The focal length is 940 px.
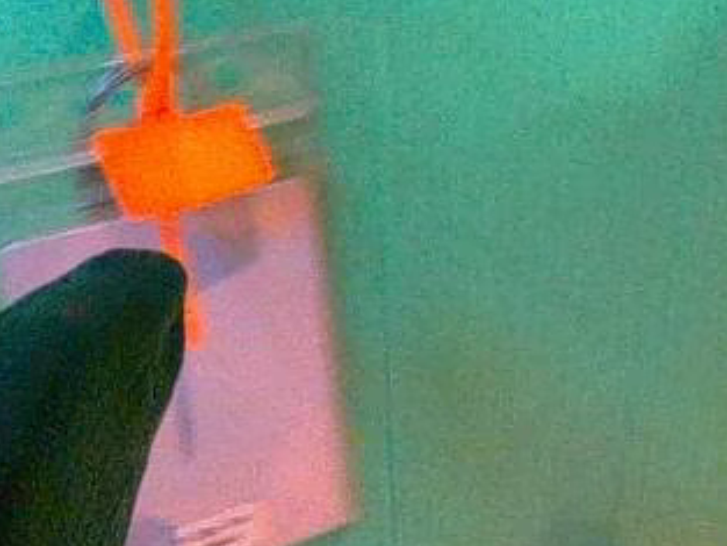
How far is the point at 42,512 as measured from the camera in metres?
0.071

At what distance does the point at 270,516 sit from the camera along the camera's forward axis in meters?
0.216

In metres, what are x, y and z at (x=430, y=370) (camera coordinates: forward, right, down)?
(0.183, 0.013, 0.018)

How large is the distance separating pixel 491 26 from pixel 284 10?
34 mm

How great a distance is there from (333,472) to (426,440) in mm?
24

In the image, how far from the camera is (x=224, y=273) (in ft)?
0.601

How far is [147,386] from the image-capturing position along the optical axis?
91 millimetres

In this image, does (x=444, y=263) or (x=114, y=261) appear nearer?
(x=114, y=261)

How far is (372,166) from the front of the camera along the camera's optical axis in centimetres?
16.2

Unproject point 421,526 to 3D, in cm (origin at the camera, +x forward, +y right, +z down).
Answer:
(20.4, 1.3, 5.3)

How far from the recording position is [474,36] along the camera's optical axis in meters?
0.144

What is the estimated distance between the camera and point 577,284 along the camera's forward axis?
16.1 centimetres

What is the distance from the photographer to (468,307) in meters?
0.172

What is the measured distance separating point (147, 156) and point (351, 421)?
7.6 cm

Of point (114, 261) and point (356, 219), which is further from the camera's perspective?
point (356, 219)

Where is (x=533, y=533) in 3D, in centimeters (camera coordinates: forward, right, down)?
(19.4, 3.5, 5.2)

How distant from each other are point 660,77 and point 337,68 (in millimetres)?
52

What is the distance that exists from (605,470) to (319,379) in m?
0.058

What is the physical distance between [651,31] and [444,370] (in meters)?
0.076

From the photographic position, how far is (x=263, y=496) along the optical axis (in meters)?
0.213
